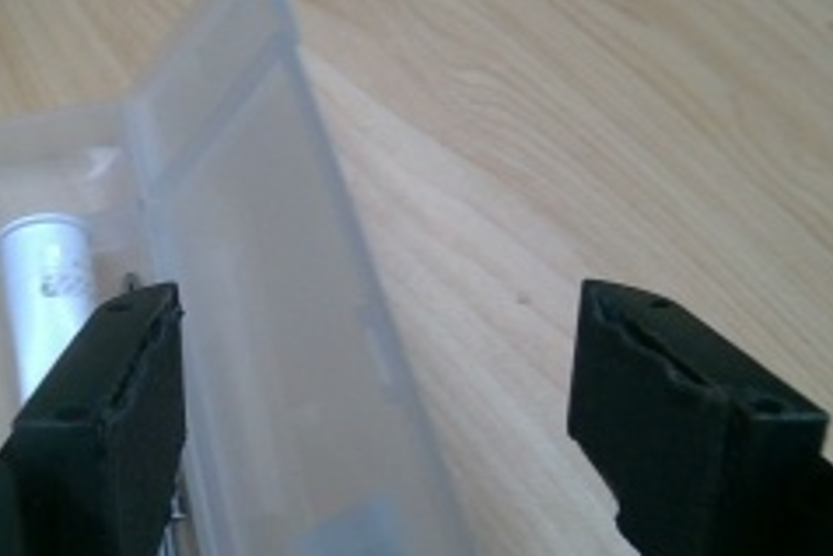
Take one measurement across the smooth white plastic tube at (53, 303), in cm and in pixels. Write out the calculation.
Real size ≈ 2.3 cm
Endpoints: (7, 310), (94, 298)
Size in pixels = √((94 − 7)² + (310 − 298)²) = 88 px
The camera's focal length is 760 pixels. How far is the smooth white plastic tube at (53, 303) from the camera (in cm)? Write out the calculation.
Depth = focal length × real size / size in pixels = 760 × 2.3 / 88 = 19.9 cm
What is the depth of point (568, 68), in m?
0.278
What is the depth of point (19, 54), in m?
0.274
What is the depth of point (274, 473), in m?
0.204
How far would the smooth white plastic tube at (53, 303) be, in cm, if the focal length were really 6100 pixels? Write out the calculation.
Depth = focal length × real size / size in pixels = 6100 × 2.3 / 88 = 159.4 cm
